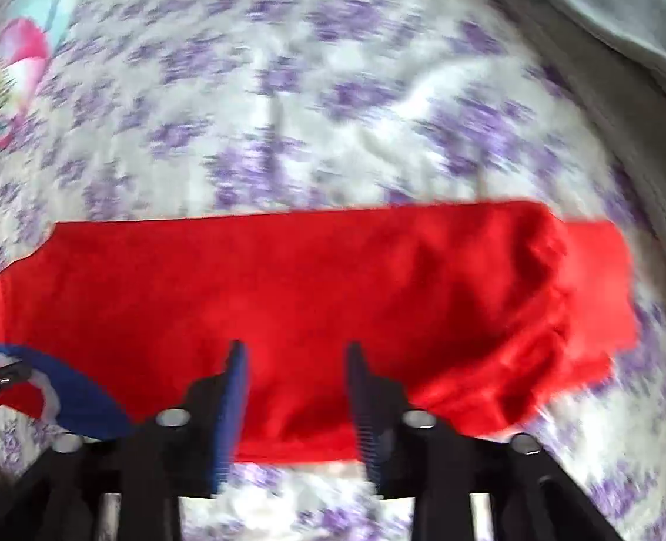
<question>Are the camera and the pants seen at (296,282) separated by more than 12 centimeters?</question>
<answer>Yes</answer>
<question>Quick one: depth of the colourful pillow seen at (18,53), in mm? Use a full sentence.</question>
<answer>Seen from the camera, the colourful pillow seen at (18,53) lies at a depth of 315 millimeters.</answer>
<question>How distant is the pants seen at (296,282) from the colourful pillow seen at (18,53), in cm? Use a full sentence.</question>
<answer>The straight-line distance between the colourful pillow seen at (18,53) and the pants seen at (296,282) is 57.5 centimeters.</answer>
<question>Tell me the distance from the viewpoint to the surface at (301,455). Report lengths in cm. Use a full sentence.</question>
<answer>The surface at (301,455) is at a depth of 17.3 centimeters.</answer>
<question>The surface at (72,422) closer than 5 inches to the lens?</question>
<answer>No</answer>
